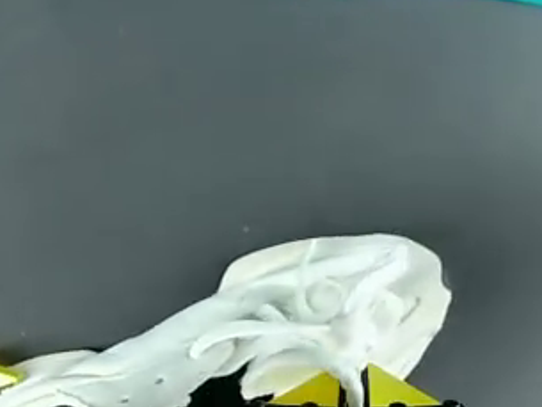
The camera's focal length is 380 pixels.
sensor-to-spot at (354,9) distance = 10.3 inches
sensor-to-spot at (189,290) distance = 8.4 inches
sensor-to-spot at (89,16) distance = 8.9 inches
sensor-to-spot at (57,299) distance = 7.8 inches
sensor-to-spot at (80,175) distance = 8.3 inches
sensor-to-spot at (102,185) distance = 8.4 inches
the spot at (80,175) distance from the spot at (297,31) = 6.8 inches
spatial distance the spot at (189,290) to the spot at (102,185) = 3.2 inches
